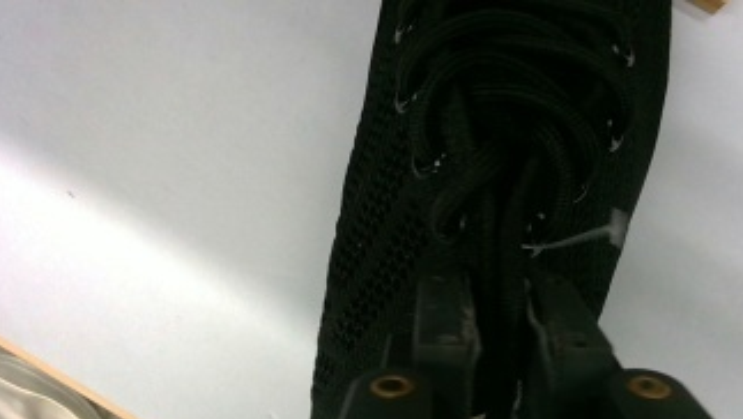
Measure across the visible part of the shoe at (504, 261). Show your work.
Real span ≈ 8.6 cm
Opposite edges: (337, 227), (608, 283)
Span in pixels = √((608 - 337)² + (283 - 227)²) = 277 px
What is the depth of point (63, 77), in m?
0.203
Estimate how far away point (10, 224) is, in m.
0.209
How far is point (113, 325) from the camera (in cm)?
21.0
